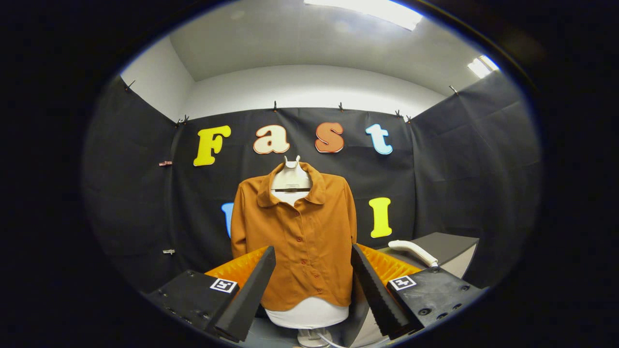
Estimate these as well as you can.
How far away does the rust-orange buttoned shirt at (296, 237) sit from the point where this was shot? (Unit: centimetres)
47.2 cm
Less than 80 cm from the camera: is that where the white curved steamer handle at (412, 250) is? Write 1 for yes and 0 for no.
1
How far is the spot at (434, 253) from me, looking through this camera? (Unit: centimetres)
39.5 cm
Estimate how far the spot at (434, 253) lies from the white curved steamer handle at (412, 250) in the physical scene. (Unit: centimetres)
10.5 cm
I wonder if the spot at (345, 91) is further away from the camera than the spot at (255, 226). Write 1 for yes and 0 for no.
1
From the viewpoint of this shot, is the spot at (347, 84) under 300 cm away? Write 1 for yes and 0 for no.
1
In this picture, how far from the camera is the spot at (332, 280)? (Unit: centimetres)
42.6 cm
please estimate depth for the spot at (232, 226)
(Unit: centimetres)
46.1 cm
